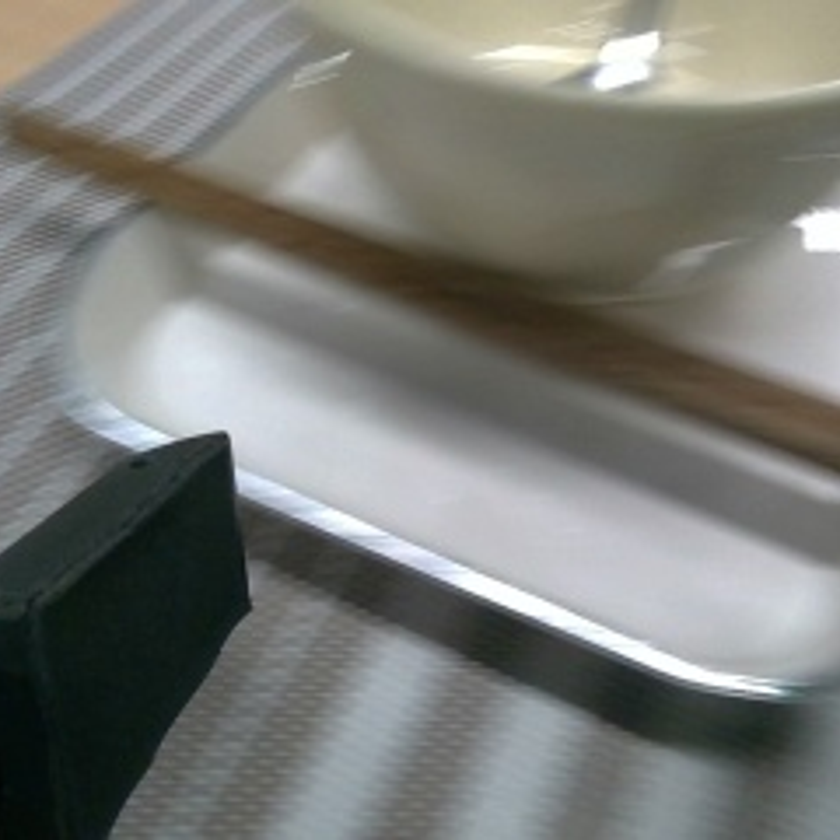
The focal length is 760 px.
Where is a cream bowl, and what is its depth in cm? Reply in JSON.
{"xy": [624, 106], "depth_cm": 9.3}
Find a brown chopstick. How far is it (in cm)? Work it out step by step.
Pixel: (484, 323)
Opposite edges: (473, 334), (497, 272)
Apparent size = sqrt((497 - 473)**2 + (334 - 272)**2) = 66 px
Physical size ~ 1.2 cm
Depth = focal length * physical size / apparent size = 760 * 1.2 / 66 = 13.8 cm
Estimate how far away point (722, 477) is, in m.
0.140
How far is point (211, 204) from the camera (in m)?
0.147
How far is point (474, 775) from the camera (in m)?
0.112
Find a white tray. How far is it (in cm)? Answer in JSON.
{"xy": [449, 526], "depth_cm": 13.2}
